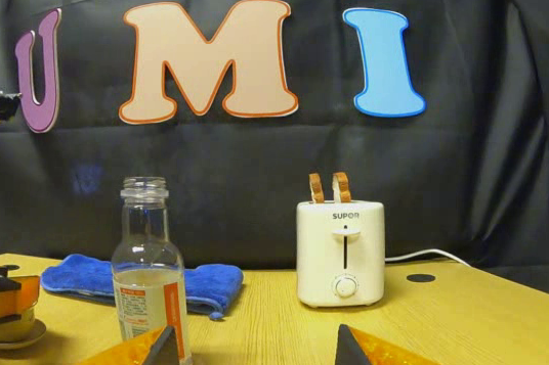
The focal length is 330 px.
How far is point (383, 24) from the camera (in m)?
0.67
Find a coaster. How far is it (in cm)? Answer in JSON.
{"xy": [38, 324], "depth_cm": 29.9}
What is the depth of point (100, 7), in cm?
66.8
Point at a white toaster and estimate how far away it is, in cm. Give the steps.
Position in the image: (338, 227)
Opposite edges: (296, 254), (384, 254)
Size in pixels = 384 − 296 = 88 px
Physical size ≈ 13.3 cm
Depth = focal length × physical size ÷ size in pixels = 330 × 13.3 ÷ 88 = 49.9 cm
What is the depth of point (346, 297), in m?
0.45
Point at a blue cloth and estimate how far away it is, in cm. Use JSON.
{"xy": [79, 276], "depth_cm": 47.6}
